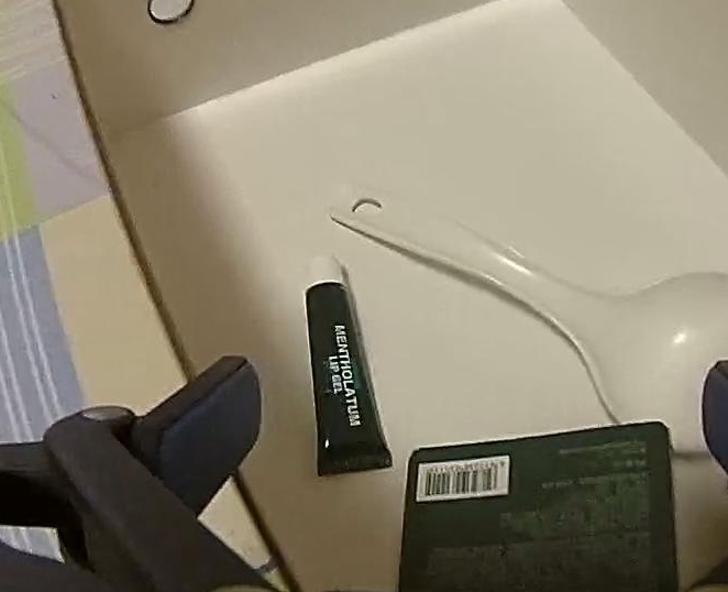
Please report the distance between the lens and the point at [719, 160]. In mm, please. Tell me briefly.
Relative to the camera, the point at [719, 160] sits at a depth of 337 millimetres.
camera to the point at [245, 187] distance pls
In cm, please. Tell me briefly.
Looking through the camera, the point at [245, 187] is about 34.0 centimetres away.
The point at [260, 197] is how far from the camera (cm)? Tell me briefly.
The range from the camera to the point at [260, 197] is 33.7 centimetres.
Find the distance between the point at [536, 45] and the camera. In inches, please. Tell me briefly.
In camera coordinates, the point at [536, 45] has a depth of 15.0 inches.
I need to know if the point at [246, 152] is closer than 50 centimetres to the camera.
Yes
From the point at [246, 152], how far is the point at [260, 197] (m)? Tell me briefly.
The distance of the point at [246, 152] from the point at [260, 197] is about 0.025 metres.
